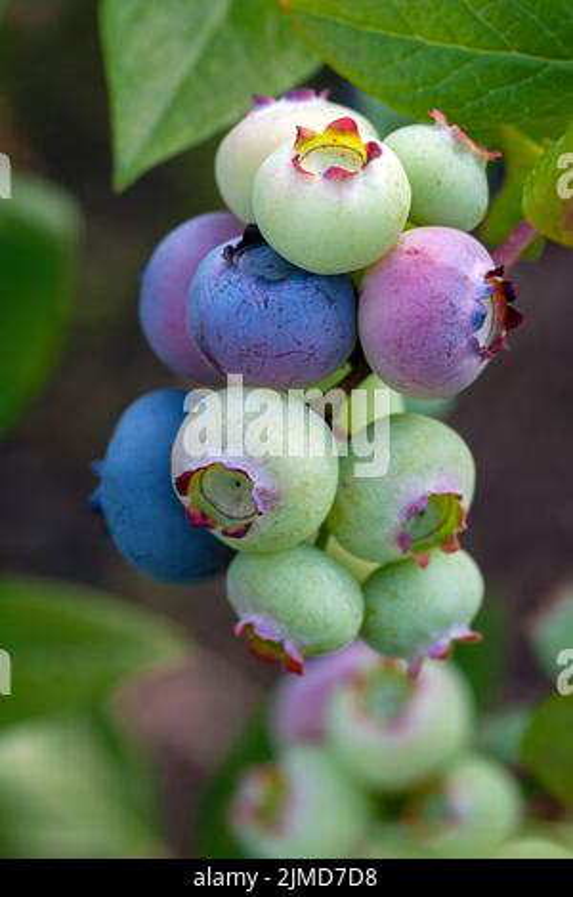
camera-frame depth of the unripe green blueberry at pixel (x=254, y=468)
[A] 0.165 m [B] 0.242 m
[A]
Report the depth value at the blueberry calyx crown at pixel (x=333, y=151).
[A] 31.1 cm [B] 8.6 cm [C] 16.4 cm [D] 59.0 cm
[C]
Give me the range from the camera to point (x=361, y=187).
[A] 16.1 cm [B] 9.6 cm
[A]
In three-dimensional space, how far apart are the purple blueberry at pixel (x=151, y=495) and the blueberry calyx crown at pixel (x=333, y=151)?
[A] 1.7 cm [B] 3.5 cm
[B]
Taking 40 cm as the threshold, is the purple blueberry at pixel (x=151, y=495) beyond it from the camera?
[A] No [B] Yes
[A]
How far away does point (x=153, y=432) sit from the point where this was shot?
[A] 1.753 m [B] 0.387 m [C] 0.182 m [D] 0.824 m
[C]
